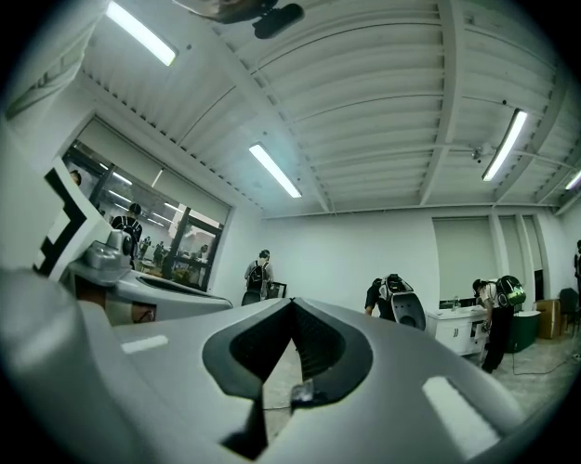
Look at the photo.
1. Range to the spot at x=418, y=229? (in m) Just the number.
2.069
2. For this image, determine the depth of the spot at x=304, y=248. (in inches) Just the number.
124.8
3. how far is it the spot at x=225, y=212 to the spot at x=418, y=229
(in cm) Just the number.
418.4
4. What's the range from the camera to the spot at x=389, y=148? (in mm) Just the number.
1443
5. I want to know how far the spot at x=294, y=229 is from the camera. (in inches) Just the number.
137.0
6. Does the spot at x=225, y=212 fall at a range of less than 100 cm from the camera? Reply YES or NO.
NO.
